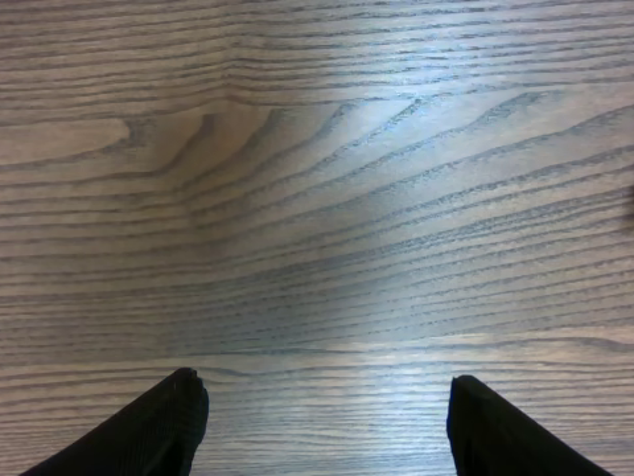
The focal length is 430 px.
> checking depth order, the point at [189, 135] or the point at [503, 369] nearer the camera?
point at [189, 135]
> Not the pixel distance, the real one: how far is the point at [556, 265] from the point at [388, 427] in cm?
12.5
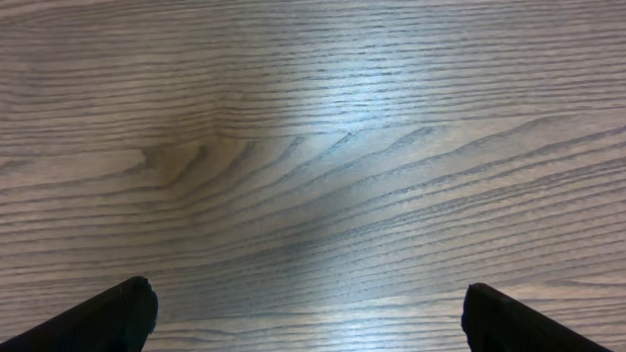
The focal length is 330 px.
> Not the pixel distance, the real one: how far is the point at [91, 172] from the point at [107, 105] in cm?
4.4
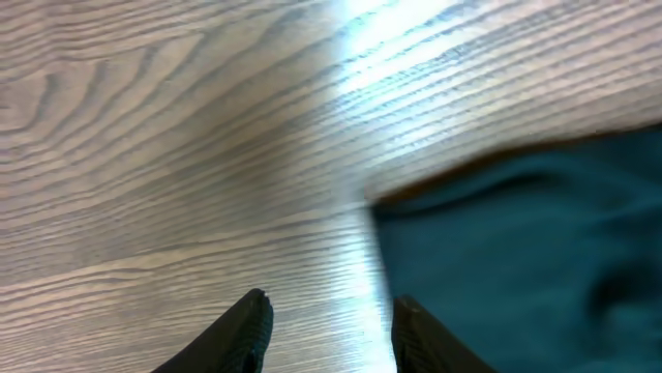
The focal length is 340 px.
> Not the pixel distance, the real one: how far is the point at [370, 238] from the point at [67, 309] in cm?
22.6
